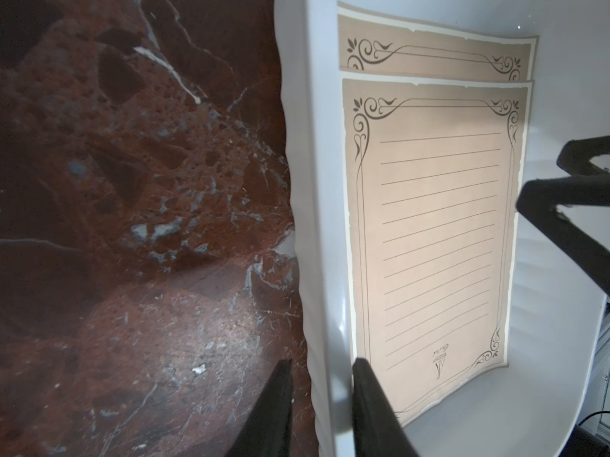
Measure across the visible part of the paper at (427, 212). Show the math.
Physical size ≈ 24.8 cm
Edge pixels: (414, 417), (436, 79)
Size in the image = √((436 − 414)² + (417 − 79)²) = 339 px
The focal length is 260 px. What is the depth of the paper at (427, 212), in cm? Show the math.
Distance = focal length × physical size ÷ size in the image = 260 × 24.8 ÷ 339 = 19.0 cm
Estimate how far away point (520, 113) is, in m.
0.21
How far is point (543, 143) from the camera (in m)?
0.21
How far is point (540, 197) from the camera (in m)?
0.12
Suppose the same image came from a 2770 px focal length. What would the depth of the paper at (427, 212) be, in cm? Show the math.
Distance = focal length × physical size ÷ size in the image = 2770 × 24.8 ÷ 339 = 202.6 cm
